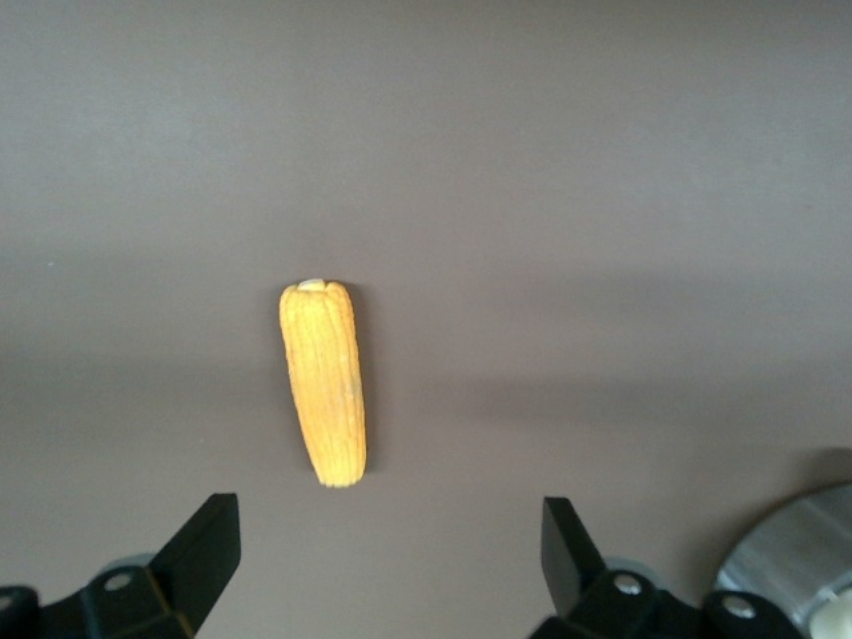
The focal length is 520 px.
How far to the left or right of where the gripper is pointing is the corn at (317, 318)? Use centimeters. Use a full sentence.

Centering the tool tip on the corn at (317, 318) calls for a sideways translation of 6 cm left.

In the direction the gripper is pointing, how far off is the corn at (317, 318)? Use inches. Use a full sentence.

Ignoring sideways offset, the corn at (317, 318) is ahead of the fingertips along the gripper's axis by 7 in.

